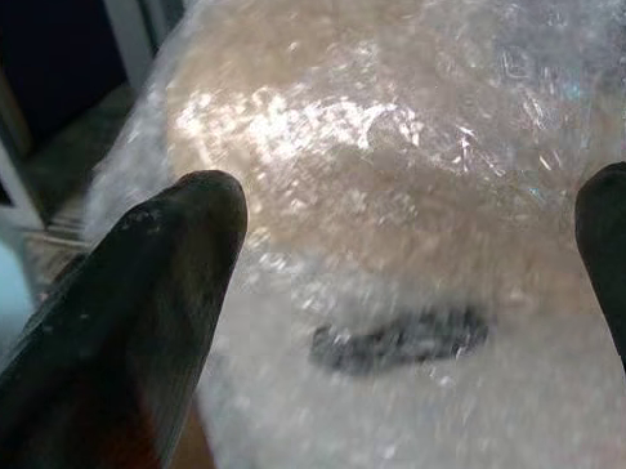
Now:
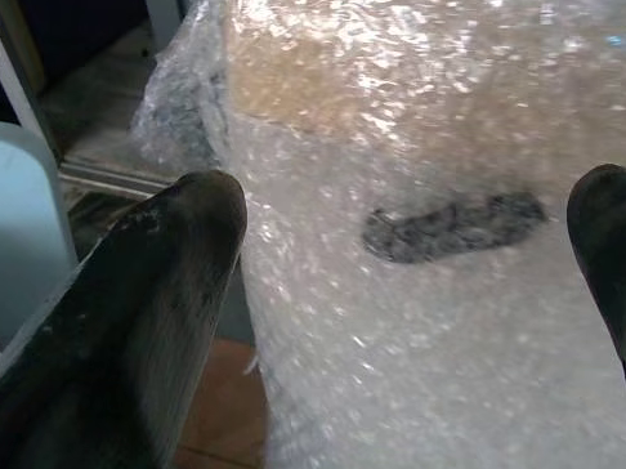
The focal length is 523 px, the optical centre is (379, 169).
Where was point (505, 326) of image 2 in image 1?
[466, 437]
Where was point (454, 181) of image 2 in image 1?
[398, 296]
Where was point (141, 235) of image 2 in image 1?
on the gripper
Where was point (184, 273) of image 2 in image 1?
on the gripper
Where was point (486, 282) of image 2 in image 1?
[442, 394]
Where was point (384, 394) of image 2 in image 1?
out of view
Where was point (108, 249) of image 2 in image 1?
on the gripper
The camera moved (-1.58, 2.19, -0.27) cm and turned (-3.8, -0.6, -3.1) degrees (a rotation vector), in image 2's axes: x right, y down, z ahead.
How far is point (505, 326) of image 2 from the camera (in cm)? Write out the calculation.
In image 1: (466, 437)
Lens distortion: small
Corrected for the turn = (466, 437) rotated by (3.8, 0.6, 3.1) degrees = (456, 399)
Disparity in y = 399 - 326 = 73 px
Pixels from centre = 399 - 169 = 230 px
Depth = (focal length · move down - pixels from centre · move ahead) / disparity = (523 · 2.19 - 230 · (-0.27)) / 73 = (1145.37 - (-62.1)) / 73 = 1207.47 / 73 = 16.5 cm
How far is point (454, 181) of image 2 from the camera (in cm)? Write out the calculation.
In image 1: (398, 296)
Lens distortion: small
Corrected for the turn = (398, 296) rotated by (3.8, 0.6, 3.1) degrees = (397, 261)
Disparity in y = 261 - 181 = 80 px
Pixels from centre = 261 - 169 = 92 px
Depth = (focal length · move down - pixels from centre · move ahead) / disparity = (523 · 2.19 - 92 · (-0.27)) / 80 = (1145.37 - (-24.84)) / 80 = 1170.21 / 80 = 14.6 cm
